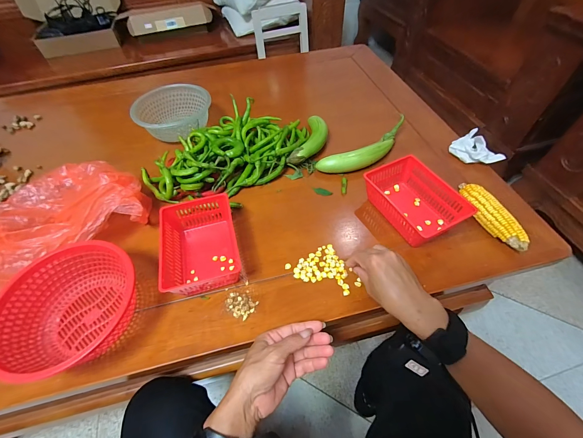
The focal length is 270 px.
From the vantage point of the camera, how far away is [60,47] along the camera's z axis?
1.28 meters

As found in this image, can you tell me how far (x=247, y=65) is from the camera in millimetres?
895

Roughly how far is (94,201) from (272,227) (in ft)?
0.98

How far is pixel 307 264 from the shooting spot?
0.44 metres

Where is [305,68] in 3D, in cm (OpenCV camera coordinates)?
(4.2, -45.0, 81.6)

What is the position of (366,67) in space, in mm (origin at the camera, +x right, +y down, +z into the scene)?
(221, -448, 804)

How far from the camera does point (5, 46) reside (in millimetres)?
1380

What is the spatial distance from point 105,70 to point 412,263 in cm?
151.3

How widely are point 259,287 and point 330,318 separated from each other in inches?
4.58

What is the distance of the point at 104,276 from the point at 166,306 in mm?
119

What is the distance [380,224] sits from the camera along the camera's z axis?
0.49 meters

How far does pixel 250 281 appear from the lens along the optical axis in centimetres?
43.0

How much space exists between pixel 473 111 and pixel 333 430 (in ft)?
4.34

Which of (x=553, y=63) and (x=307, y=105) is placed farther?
(x=553, y=63)

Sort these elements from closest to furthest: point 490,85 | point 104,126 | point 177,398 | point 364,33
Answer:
point 177,398 < point 104,126 < point 490,85 < point 364,33

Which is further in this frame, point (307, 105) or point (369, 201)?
point (307, 105)

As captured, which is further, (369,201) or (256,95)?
(256,95)

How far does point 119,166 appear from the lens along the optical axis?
0.62 m

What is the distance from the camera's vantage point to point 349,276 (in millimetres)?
427

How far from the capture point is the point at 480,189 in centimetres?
48.5

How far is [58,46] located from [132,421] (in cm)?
163.0

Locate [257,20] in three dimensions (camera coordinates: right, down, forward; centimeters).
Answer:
(-15.3, -88.6, 121.3)

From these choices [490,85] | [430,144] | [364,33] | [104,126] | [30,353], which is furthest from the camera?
[364,33]
